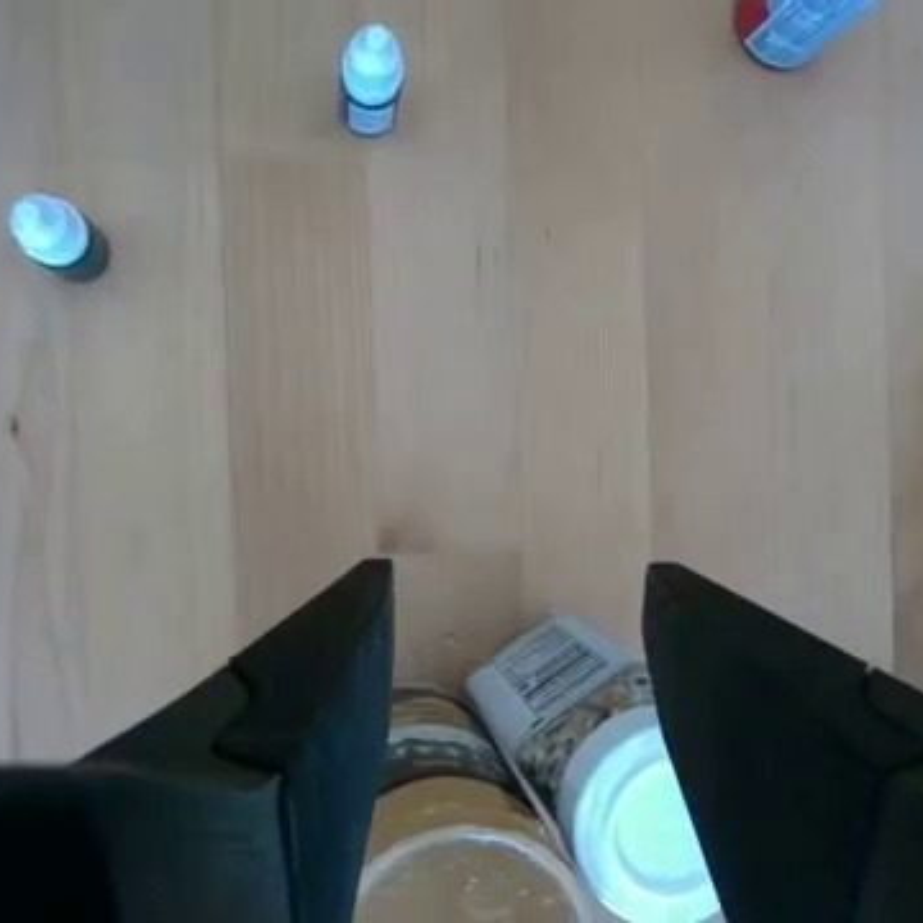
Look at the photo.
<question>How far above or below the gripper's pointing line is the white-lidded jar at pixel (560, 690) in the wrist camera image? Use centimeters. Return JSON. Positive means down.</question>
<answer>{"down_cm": 7.9}</answer>
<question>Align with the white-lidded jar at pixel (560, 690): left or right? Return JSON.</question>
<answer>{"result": "right"}</answer>
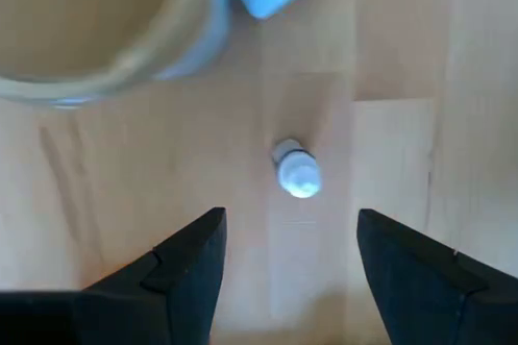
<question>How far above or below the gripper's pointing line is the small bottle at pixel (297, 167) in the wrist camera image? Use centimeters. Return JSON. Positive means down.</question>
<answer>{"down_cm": -0.4}</answer>
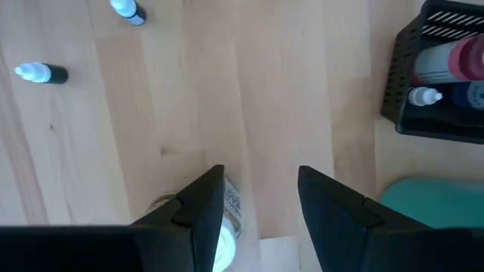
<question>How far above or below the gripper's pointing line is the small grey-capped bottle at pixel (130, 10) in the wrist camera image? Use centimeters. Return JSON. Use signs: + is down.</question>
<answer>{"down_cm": -8.3}</answer>
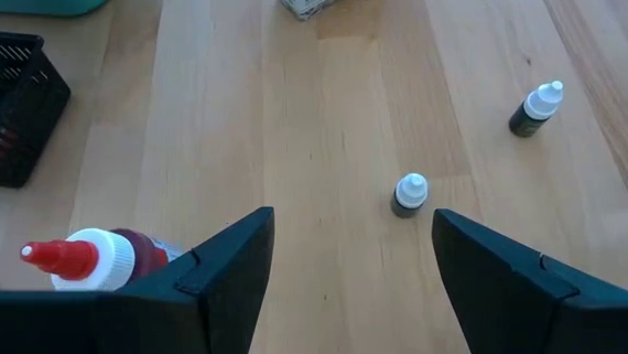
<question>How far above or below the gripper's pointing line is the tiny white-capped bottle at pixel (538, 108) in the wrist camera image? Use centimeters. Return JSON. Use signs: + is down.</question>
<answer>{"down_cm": -1.1}</answer>
